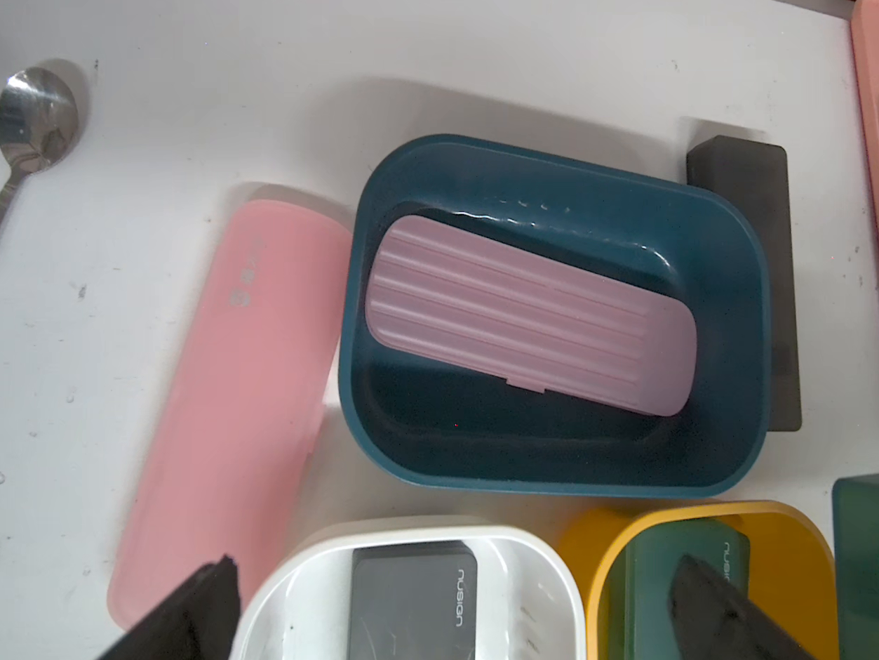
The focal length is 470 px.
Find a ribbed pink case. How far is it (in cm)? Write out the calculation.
Location: (526, 319)
Edges: (513, 386), (552, 260)
Apparent span = √((552 − 513)² + (386 − 260)²) = 132 px
True span ≈ 7.5 cm
Distance = focal length × true span ÷ apparent span = 470 × 7.5 ÷ 132 = 26.7 cm
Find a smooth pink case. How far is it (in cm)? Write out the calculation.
Location: (229, 399)
Edges: (165, 401), (316, 447)
Apparent span = √((316 − 165)² + (447 − 401)²) = 158 px
True span ≈ 8.1 cm
Distance = focal length × true span ÷ apparent span = 470 × 8.1 ÷ 158 = 24.1 cm
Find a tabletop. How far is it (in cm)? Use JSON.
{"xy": [447, 11], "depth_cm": 32.6}
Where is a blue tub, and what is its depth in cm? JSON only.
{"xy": [732, 312], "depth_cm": 29.5}
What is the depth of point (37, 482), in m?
0.241
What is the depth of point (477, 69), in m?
0.326
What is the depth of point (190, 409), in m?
0.248
